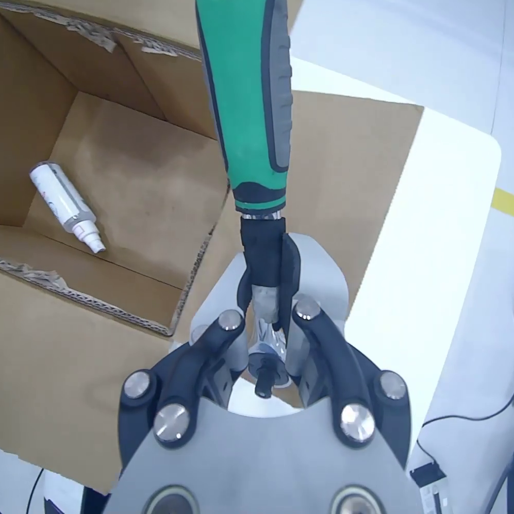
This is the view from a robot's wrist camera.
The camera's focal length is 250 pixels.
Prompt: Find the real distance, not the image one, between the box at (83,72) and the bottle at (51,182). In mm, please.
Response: 146 mm

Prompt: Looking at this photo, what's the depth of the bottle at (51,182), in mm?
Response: 310 mm

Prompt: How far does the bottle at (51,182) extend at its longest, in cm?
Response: 14.1 cm

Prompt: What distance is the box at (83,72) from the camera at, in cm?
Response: 28.7 cm

